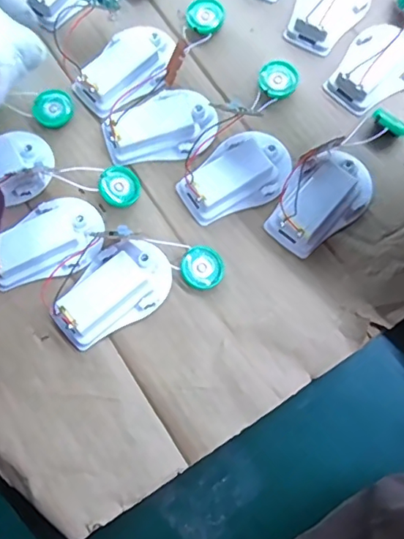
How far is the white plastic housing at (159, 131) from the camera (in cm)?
37.1
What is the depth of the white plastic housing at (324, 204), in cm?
35.6
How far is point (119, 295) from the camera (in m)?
0.327
